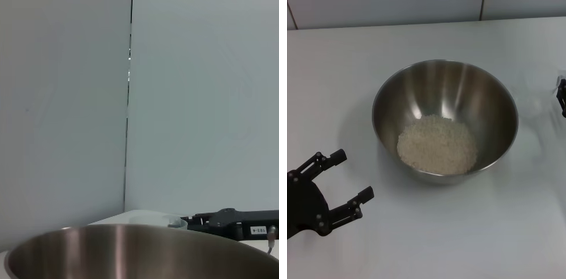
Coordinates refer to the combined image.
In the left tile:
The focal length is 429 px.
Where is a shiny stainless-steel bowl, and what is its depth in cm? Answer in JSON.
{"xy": [146, 259], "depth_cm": 42.8}
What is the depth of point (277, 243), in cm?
71.4
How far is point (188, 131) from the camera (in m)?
0.873
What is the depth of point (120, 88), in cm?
90.7
